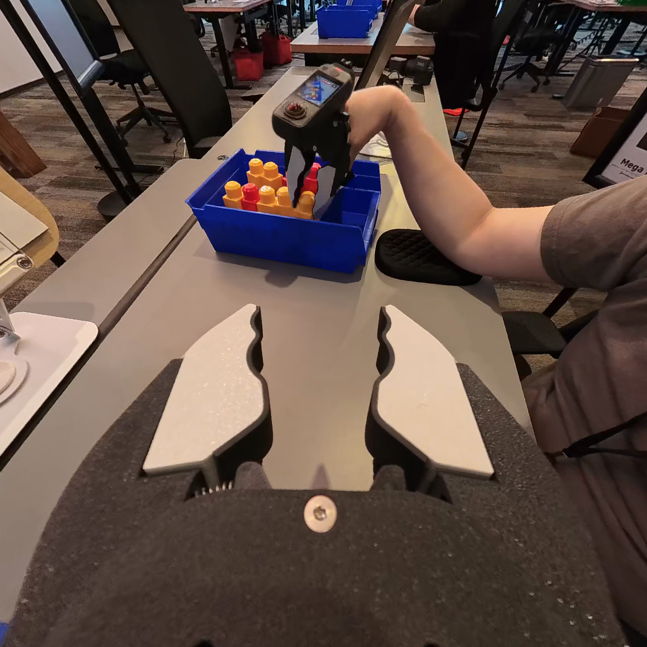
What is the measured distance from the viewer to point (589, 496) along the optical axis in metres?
0.30

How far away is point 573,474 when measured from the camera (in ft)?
1.03

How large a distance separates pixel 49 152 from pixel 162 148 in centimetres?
102.5

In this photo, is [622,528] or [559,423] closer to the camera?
[622,528]

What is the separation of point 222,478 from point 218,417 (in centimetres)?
1.4

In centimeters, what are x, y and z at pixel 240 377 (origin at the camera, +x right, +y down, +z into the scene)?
(-2.5, 1.7, 8.3)

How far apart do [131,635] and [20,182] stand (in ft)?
10.95

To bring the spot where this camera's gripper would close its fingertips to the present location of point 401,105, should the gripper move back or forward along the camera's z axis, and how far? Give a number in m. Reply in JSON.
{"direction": "forward", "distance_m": 0.233}

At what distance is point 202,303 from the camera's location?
0.43m

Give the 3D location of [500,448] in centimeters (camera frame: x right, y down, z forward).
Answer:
(4.3, 3.0, 6.5)

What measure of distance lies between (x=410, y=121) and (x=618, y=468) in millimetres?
483

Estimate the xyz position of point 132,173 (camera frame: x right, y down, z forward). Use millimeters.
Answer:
(-1549, -1220, 2207)

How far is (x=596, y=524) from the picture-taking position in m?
0.29

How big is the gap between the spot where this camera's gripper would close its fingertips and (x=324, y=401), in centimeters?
22.0

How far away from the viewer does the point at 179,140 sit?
253.7 cm

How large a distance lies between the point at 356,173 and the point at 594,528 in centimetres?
61.0

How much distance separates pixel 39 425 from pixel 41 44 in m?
5.66

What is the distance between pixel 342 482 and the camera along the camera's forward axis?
0.937ft

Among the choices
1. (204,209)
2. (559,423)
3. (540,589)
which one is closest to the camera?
(540,589)

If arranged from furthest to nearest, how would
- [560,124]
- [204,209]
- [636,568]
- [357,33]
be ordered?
[560,124] > [357,33] > [204,209] > [636,568]

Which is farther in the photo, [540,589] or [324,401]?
[324,401]

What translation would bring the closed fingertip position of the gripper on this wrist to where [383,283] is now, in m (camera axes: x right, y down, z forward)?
(0.104, -0.060, 0.317)

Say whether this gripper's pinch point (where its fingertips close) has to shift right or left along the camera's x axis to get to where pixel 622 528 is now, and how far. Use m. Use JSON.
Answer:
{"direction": "right", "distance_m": 0.303}

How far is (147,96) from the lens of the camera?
3.32 meters

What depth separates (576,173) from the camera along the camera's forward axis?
213.5cm

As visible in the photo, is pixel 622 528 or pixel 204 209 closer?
pixel 622 528

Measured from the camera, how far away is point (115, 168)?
7.265 feet
